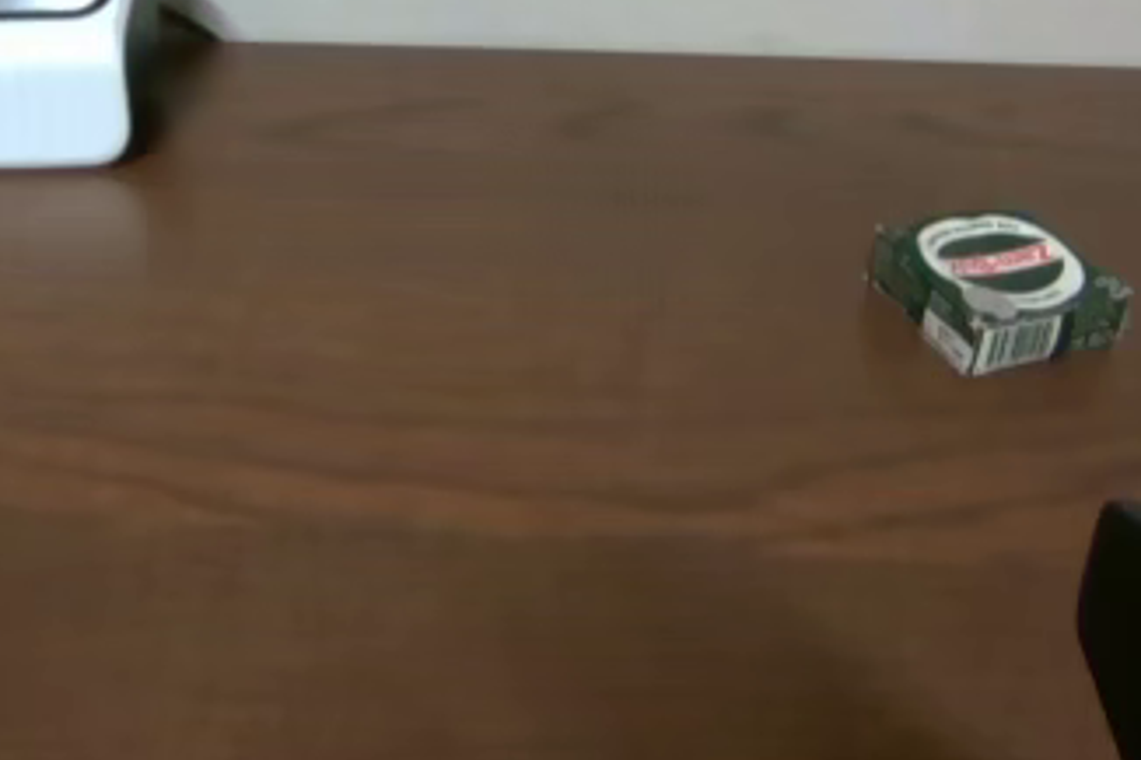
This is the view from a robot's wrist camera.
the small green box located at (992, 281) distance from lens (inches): 15.1
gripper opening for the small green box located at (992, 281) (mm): 70
